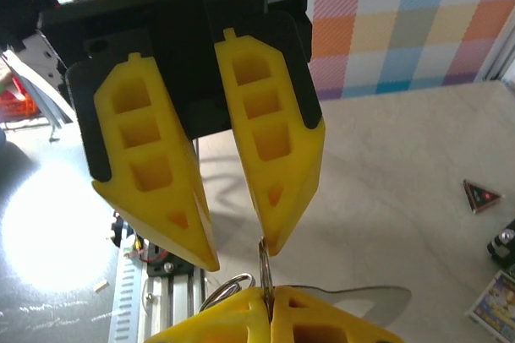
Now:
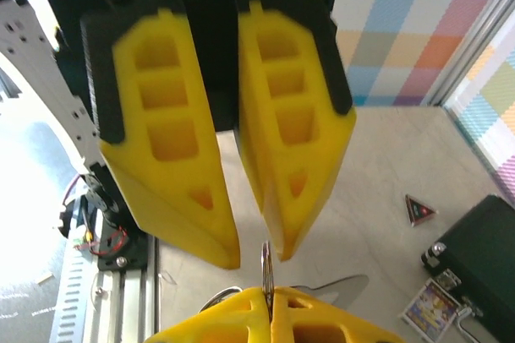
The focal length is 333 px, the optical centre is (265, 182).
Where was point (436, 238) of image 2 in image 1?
[504, 225]
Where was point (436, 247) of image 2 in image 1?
[504, 235]
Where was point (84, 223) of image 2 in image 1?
[133, 232]
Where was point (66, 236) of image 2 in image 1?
[118, 245]
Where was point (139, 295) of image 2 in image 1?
[187, 299]
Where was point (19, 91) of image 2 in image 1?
[70, 119]
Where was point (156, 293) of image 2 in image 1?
[202, 297]
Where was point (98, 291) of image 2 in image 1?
[148, 296]
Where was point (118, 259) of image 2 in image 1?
[166, 265]
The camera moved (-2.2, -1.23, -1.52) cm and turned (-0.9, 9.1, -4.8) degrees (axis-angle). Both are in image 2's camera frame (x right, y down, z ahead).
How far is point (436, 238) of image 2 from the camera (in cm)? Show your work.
Same point in image 1: (504, 225)
Lens distortion: small
Without the rotation = (504, 225) rotated by (0.9, -9.1, 4.8) degrees = (428, 232)
Parallax in x = 428 - 436 = -8 px, too small to triangulate
Depth: about 61.3 cm
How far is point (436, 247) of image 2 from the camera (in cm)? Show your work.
Same point in image 1: (504, 235)
Lens distortion: small
Without the rotation = (504, 235) rotated by (0.9, -9.1, 4.8) degrees = (427, 241)
Parallax in x = 427 - 436 = -9 px, too small to triangulate
Depth: about 52.9 cm
